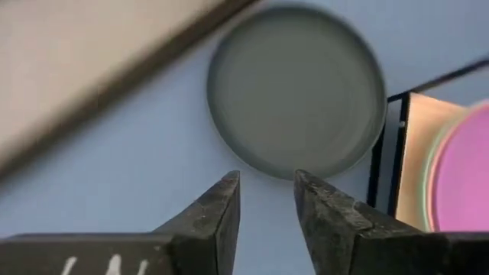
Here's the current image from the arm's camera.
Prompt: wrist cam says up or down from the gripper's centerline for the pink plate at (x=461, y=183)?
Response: Down

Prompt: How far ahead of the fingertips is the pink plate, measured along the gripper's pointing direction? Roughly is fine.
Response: Approx. 9 cm

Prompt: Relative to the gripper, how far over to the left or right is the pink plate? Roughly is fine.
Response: Right 18 cm

